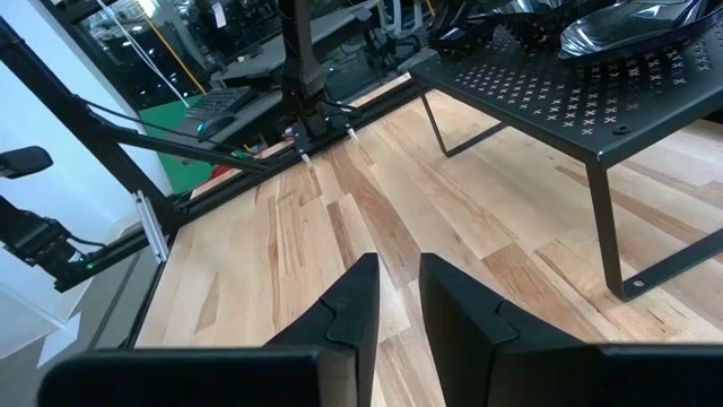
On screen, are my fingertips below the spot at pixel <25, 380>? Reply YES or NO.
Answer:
NO
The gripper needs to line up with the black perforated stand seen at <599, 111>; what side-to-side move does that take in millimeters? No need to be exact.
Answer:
136 to the right
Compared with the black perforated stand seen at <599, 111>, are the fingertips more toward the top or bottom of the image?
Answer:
bottom
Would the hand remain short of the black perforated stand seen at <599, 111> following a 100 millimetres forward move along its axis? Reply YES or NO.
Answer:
YES
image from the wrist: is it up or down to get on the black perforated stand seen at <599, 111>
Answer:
up
